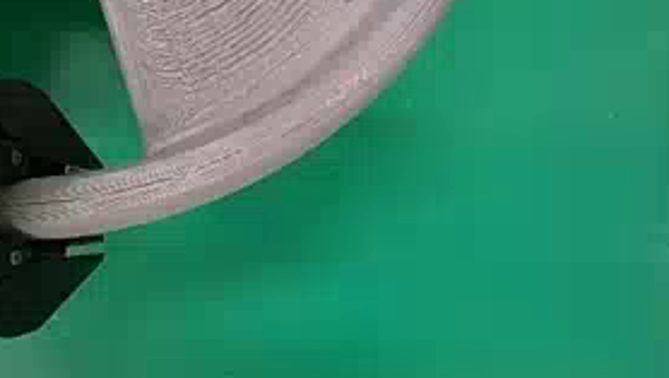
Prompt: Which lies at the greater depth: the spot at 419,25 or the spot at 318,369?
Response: The spot at 318,369.

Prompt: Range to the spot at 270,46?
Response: ~140mm.

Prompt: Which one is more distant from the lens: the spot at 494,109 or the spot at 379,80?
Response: The spot at 494,109.

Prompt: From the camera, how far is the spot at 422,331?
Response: ~322mm.

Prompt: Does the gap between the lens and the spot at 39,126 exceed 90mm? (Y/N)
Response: Y.

